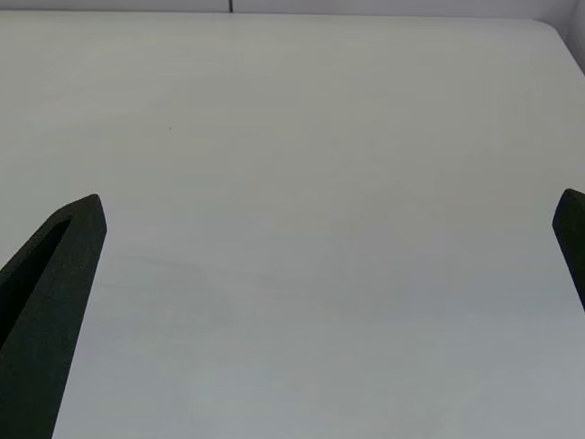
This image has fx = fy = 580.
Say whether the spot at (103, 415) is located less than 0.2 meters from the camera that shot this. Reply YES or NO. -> NO
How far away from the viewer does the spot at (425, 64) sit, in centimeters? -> It's about 65.0 centimeters away.
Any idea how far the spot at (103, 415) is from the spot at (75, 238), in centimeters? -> Looks like 25.7 centimeters.
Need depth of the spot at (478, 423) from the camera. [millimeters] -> Maybe 330 millimeters.
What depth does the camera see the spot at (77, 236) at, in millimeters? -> 107 millimeters or so.
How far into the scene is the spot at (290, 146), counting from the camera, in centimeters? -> Estimated at 52.8 centimeters.
